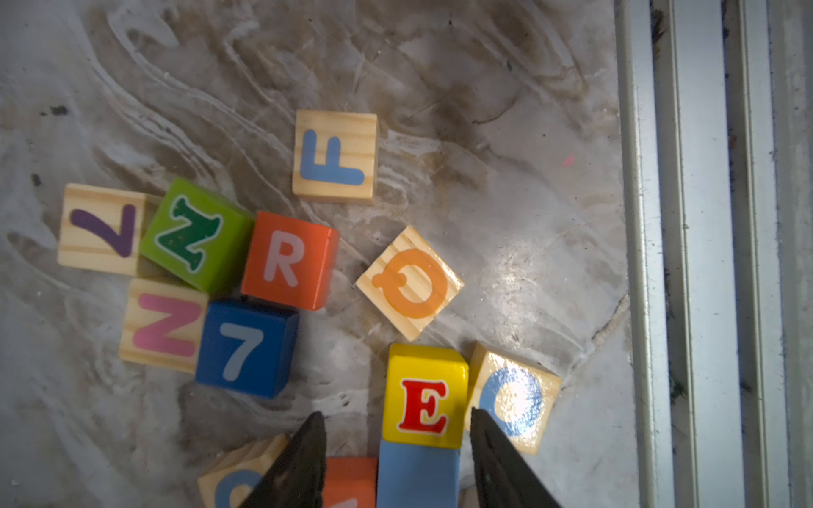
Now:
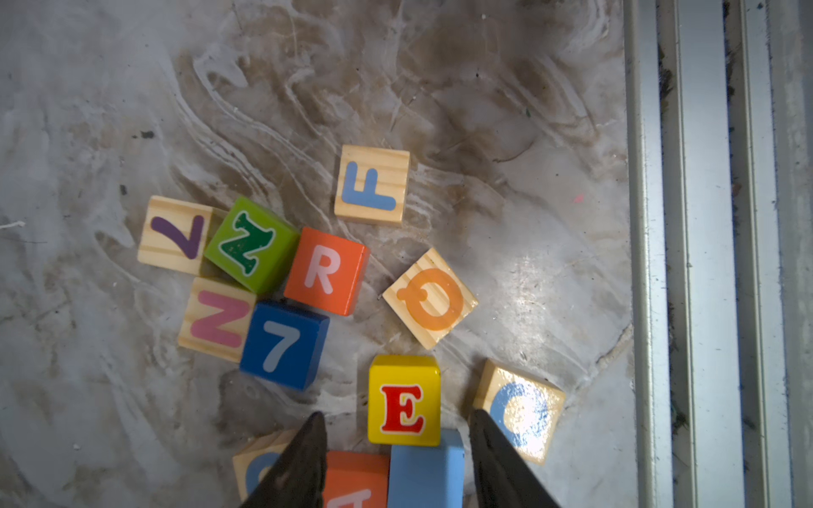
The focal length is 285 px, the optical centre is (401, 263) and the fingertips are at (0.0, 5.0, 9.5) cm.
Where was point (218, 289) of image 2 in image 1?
[162, 290]
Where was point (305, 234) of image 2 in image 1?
[260, 219]
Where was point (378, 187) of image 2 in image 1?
[342, 158]
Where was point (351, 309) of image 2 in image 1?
[321, 302]
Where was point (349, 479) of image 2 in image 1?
[334, 487]
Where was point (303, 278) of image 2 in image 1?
[262, 271]
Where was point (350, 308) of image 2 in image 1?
[320, 301]
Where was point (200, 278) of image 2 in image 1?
[139, 279]
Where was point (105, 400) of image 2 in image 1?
[44, 427]
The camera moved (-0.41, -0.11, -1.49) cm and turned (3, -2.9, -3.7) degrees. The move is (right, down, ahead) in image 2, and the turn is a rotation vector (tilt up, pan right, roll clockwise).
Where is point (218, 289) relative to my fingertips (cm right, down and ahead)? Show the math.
Same point in image 1: (162, 290)
Lens distortion: small
With the camera's turn undone = (162, 290) rotated by (-3, 2.9, 3.7) degrees = (183, 289)
Shift in x = 183 − 218 = -35 px
Pixels from centre = 183 − 401 = -218 px
Depth = (focal length × move right − pixels from centre × move ahead) ÷ shift = (285 × (-0.41) − (-218) × (-1.49)) ÷ (-35) = (-116.85 − 324.82) ÷ (-35) = -441.67 ÷ (-35) = 12.6 cm
Right of the camera = (x − centre x) × depth ÷ focal length = (218 − 401) × 12.6 ÷ 285 = -8.1 cm
Down from the camera = (y − centre y) × depth ÷ focal length = (289 − 263) × 12.6 ÷ 285 = 1.1 cm
From the fingertips = (right, down, depth) − fingertips = (-8.1, 1.1, 12.6) − (0.0, 5.0, 9.5) = (-8.1, -3.9, 3.1) cm
Would closing now pinch that exact spot? no
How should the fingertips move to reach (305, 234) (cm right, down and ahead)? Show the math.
Same point in image 1: (260, 219)
Lens distortion: small
With the camera's turn undone = (260, 219) rotated by (-3, 2.9, 3.7) degrees = (281, 227)
Shift in x = 281 − 305 = -24 px
Pixels from centre = 281 − 401 = -120 px
Depth = (focal length × move right − pixels from centre × move ahead) ÷ shift = (285 × (-0.41) − (-120) × (-1.49)) ÷ (-24) = (-116.85 − 178.8) ÷ (-24) = -295.65 ÷ (-24) = 12.3 cm
Right of the camera = (x − centre x) × depth ÷ focal length = (305 − 401) × 12.3 ÷ 285 = -4.1 cm
Down from the camera = (y − centre y) × depth ÷ focal length = (234 − 263) × 12.3 ÷ 285 = -1.3 cm
From the fingertips = (right, down, depth) − fingertips = (-4.1, -1.3, 12.3) − (0.0, 5.0, 9.5) = (-4.1, -6.3, 2.8) cm
Would closing now pinch that exact spot? no
